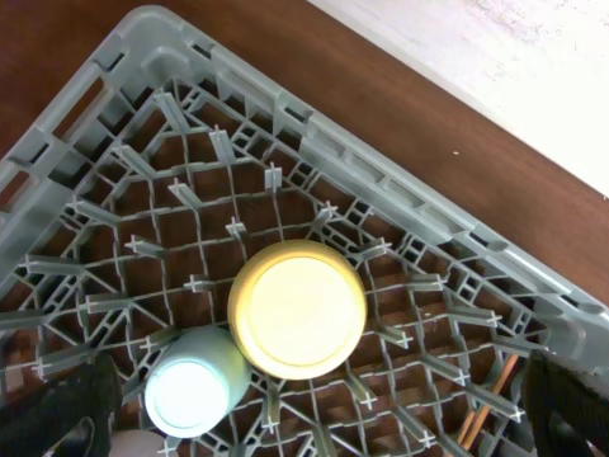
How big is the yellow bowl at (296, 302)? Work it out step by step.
Physical size ~ 10.5 cm
Opposite edges: (297, 240), (297, 378)
Size in pixels = 378 - 240 = 138 px
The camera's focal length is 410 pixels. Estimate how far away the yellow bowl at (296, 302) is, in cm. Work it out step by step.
Depth = focal length * physical size / size in pixels = 410 * 10.5 / 138 = 31.2 cm
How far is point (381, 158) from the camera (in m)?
0.333
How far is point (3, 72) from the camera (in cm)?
41.3
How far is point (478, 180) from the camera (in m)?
0.448
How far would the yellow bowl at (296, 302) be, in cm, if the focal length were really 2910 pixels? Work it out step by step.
Depth = focal length * physical size / size in pixels = 2910 * 10.5 / 138 = 221.4 cm
